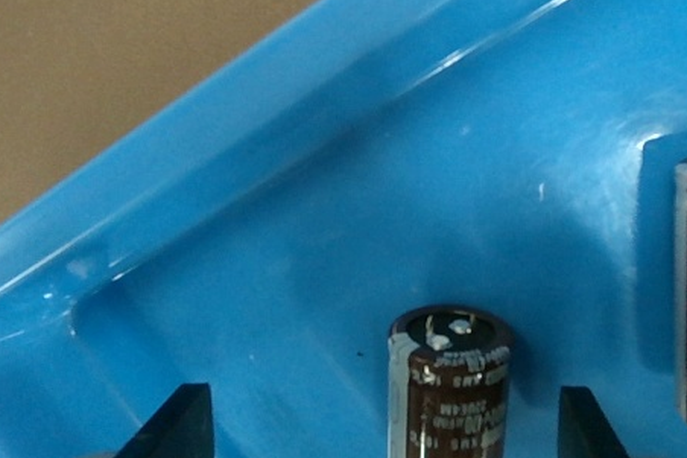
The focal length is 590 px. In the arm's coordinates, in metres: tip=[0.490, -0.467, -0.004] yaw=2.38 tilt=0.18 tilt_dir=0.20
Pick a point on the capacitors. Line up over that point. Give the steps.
Capacitors: at (453, 413)
Where the gripper would land: (387, 412)
Offset right in the picture ≈ 0.020 m
Offset up in the picture ≈ 0.020 m
Picture right, in the arm's axes = (cos(yaw), sin(yaw)) = (cos(2.38), sin(2.38)) = (-0.724, 0.690)
Picture up, in the arm's axes = (-sin(yaw), cos(yaw)) = (-0.690, -0.724)
Move = offset right × picture right + offset up × picture up = 0.020 × (-0.724, 0.690) + 0.020 × (-0.690, -0.724) = (-0.028, -0.001) m
New position = tip + move = (0.490, -0.467) + (-0.028, -0.001) = (0.462, -0.468) m
Length of the move = √((-0.028)² + (-0.001)²) = 0.028 m
Already lined up (within 0.02 m)? 0.028 ≥ 0.02, so no
